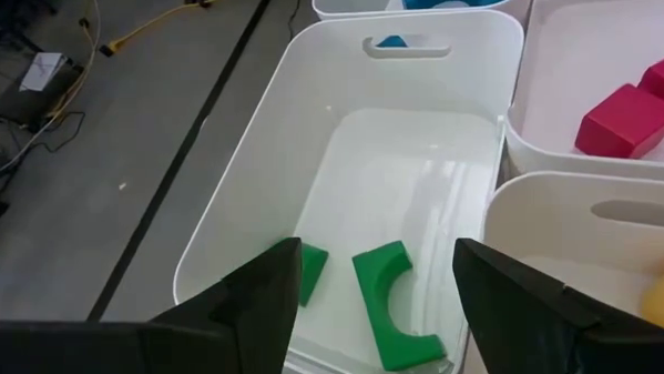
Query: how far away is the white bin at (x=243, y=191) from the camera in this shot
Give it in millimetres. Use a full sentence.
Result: In camera coordinates, the white bin at (x=243, y=191) has a depth of 212 mm.
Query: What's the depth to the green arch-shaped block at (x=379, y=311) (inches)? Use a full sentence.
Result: The camera sees the green arch-shaped block at (x=379, y=311) at a depth of 7.3 in.
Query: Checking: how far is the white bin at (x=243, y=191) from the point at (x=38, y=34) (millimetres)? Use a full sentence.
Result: Going straight from the white bin at (x=243, y=191) to the point at (x=38, y=34) covers 4011 mm.
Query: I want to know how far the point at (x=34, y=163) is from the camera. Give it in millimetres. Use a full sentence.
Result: The depth of the point at (x=34, y=163) is 2162 mm.
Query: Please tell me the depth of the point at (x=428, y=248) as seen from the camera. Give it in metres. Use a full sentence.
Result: The point at (x=428, y=248) is at a depth of 0.222 m.
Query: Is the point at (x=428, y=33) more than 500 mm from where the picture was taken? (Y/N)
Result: N.
